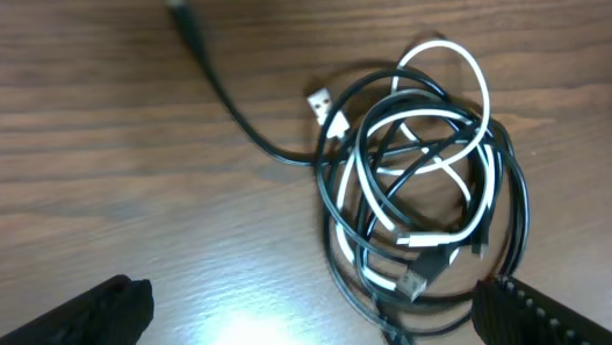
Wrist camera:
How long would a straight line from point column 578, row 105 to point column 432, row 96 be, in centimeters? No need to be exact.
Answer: 12 centimeters
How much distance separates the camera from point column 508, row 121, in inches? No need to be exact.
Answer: 10 inches
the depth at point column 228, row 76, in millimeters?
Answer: 202 millimeters
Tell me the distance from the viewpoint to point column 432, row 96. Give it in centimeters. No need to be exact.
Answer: 22 centimeters
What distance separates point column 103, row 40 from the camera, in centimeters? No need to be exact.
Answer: 19 centimeters
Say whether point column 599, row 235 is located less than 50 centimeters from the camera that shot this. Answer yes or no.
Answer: Yes
